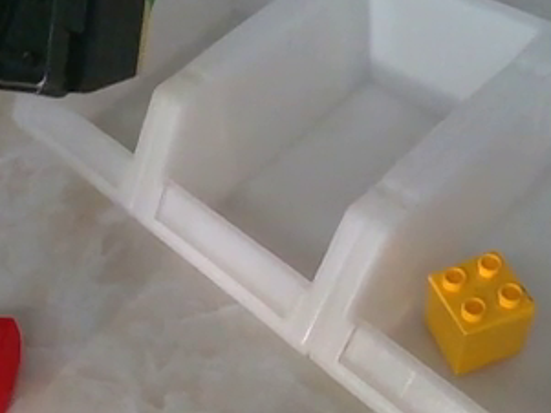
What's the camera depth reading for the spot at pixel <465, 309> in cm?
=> 29.6 centimetres
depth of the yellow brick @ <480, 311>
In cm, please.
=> 29.4 centimetres
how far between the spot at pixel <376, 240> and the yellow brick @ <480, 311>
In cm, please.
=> 5.4 centimetres
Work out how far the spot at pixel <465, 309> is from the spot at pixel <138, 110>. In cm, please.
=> 25.3 centimetres
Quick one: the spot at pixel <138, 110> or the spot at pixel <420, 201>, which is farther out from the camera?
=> The spot at pixel <138, 110>
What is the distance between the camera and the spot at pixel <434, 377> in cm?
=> 27.5 centimetres
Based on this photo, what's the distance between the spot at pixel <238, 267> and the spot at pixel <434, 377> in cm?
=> 10.2 centimetres
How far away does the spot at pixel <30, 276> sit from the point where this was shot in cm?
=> 38.7 centimetres
